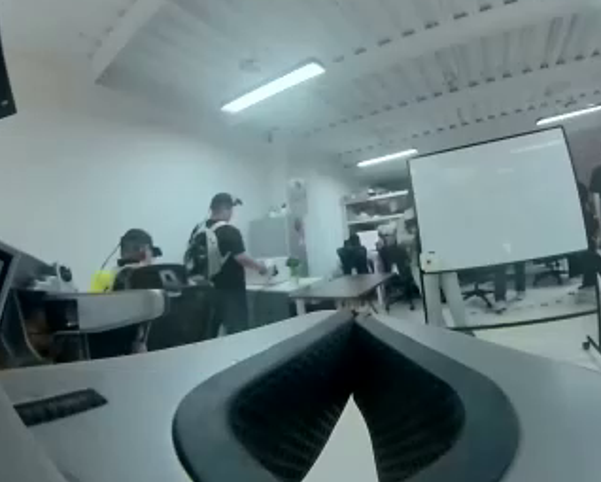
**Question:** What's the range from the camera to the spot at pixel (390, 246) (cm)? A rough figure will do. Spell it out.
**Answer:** Five hundred fifty centimetres

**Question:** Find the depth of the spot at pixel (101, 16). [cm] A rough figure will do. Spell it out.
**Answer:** Two hundred twenty-seven centimetres

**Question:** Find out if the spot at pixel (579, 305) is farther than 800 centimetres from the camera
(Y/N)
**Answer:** N

